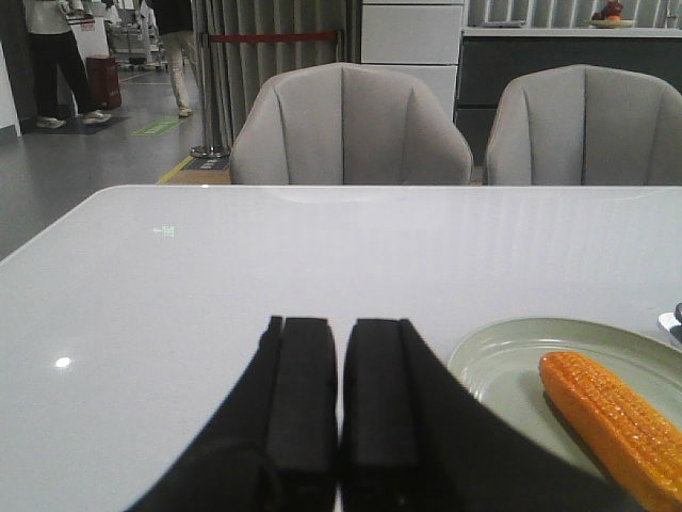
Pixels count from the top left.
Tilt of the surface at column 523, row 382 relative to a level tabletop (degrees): 3
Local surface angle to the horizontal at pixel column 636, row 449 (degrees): 19
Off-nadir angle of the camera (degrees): 65
